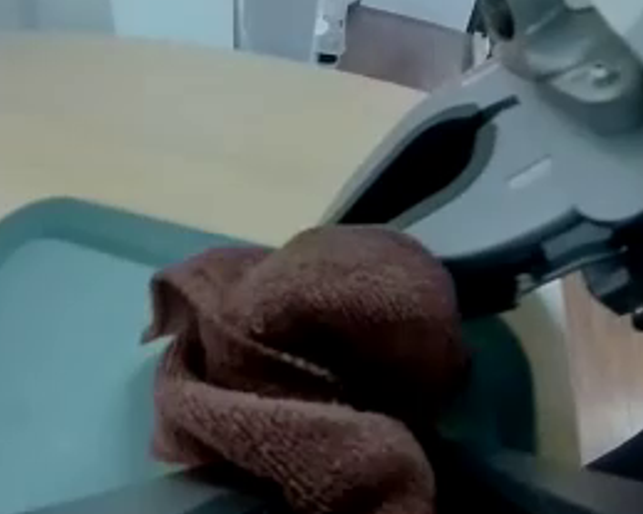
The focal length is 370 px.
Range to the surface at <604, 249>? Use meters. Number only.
0.082
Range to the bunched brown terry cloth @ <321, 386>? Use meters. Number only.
0.077
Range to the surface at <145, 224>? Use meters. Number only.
0.162
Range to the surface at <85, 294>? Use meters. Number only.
0.151
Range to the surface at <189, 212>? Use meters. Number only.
0.189
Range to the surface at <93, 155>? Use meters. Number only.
0.216
